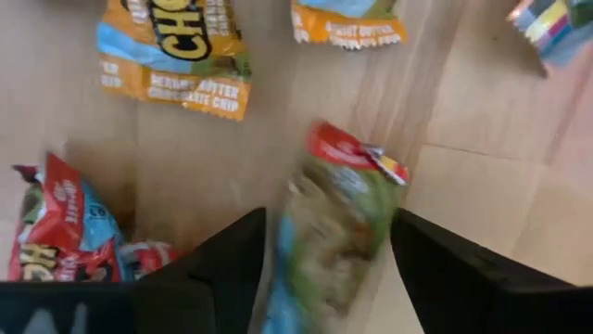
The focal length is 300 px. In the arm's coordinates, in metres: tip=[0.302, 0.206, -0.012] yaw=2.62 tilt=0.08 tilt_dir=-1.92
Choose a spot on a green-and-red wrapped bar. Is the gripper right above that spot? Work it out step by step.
Green-and-red wrapped bar: at (341, 209)
Where the gripper would land: (326, 218)
Error right in the picture ≈ 0.003 m
Error up in the picture ≈ 0.010 m
Picture right, in the arm's axes = (cos(yaw), sin(yaw)) = (cos(2.62), sin(2.62)) = (-0.867, 0.498)
Picture up, in the arm's axes = (-sin(yaw), cos(yaw)) = (-0.498, -0.867)
Move = error right · picture right + error up · picture up = 0.003 · (-0.867, 0.498) + 0.010 · (-0.498, -0.867) = (-0.008, -0.007) m
Target = tip + move = (0.302, 0.206) + (-0.008, -0.007) = (0.294, 0.199) m
Distance to move = √((-0.008)² + (-0.007)²) = 0.011 m
Lined up (within 0.02 m)? 0.011 < 0.02, so yes
